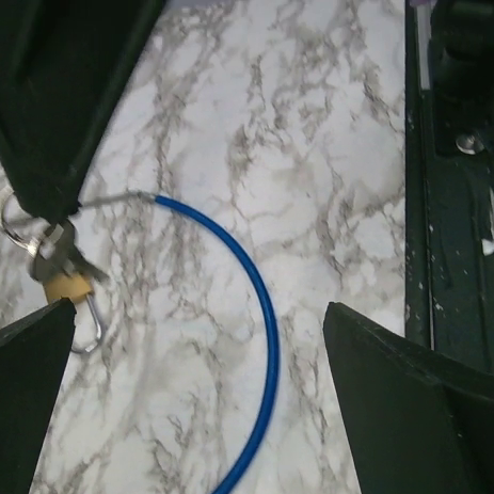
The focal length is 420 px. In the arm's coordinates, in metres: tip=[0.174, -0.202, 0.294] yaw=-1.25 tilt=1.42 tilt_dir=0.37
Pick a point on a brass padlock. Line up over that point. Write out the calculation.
Brass padlock: at (75, 287)
Going straight down, the gripper lands at: (288, 432)
Gap right in the picture: about -0.239 m
Gap up in the picture: about 0.169 m
Picture right, in the arm's axes = (cos(yaw), sin(yaw)) = (cos(-1.25), sin(-1.25)) = (0.315, -0.949)
Picture up, in the arm's axes = (-sin(yaw), cos(yaw)) = (0.949, 0.315)
Move = gap right * picture right + gap up * picture up = -0.239 * (0.315, -0.949) + 0.169 * (0.949, 0.315) = (0.085, 0.280) m
Goal = tip + move = (0.174, -0.202) + (0.085, 0.280) = (0.259, 0.078) m
Length of the move = sqrt(0.085^2 + 0.280^2) = 0.293 m
Lined up to begin with (within 0.02 m)? 0.293 >= 0.02, so no
